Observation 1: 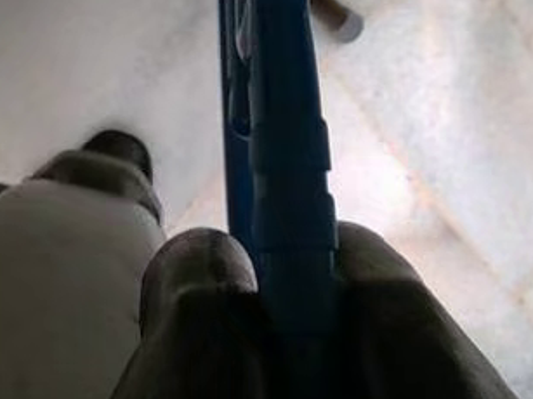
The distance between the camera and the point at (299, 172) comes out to 77 millimeters.
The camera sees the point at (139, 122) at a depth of 569 millimeters.
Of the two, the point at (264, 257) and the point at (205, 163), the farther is the point at (205, 163).
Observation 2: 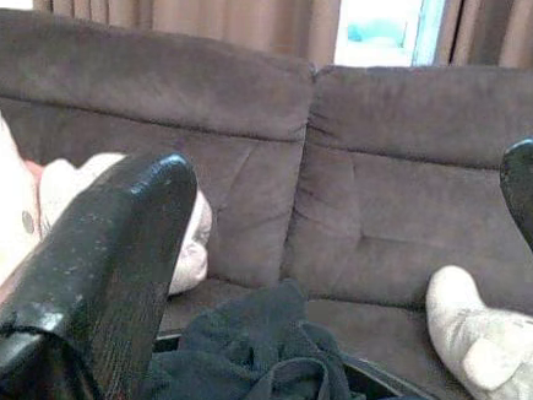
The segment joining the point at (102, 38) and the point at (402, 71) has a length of 654 millimeters.
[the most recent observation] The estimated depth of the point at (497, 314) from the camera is 756 millimeters.
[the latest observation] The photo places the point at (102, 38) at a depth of 1085 millimeters.
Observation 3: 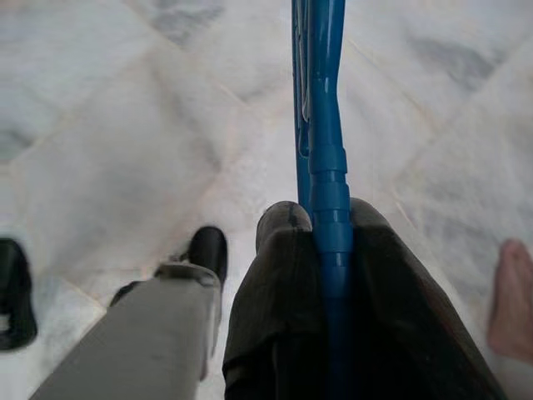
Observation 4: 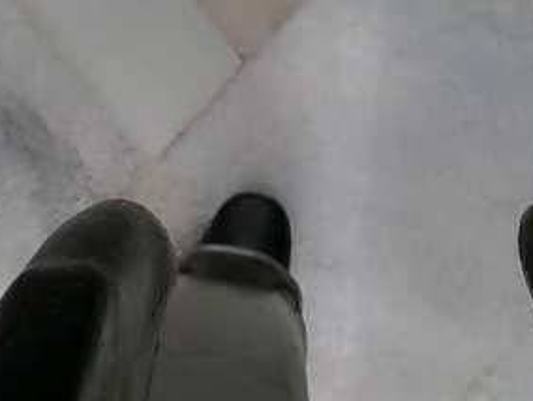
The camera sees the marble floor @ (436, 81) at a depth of 606 millimeters.
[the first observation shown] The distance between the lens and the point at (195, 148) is 579 millimeters.
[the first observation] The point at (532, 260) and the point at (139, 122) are 360 millimeters apart.
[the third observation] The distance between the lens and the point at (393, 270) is 60 millimeters.
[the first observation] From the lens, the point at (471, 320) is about 644 millimeters away.
